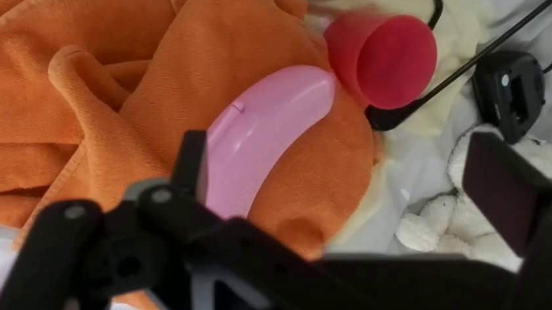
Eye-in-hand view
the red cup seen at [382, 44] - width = 85 millimetres
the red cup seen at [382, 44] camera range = 384 millimetres
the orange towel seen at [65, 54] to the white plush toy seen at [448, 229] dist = 454 millimetres
